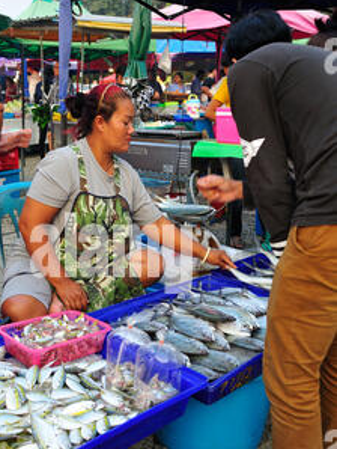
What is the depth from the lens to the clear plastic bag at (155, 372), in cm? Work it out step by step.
Edge pixels: (150, 342), (150, 407)
True span across the line of sight ≈ 29.6 cm
Span in pixels = 407 − 342 = 65 px
Focal length ≈ 470 px
Depth = focal length × true span ÷ span in pixels = 470 × 29.6 ÷ 65 = 214.0 cm
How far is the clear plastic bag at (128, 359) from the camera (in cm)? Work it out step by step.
Edge pixels: (126, 328), (126, 390)
True span across the line of sight ≈ 29.9 cm
Span in pixels = 390 − 328 = 62 px
Depth = focal length × true span ÷ span in pixels = 470 × 29.9 ÷ 62 = 226.7 cm
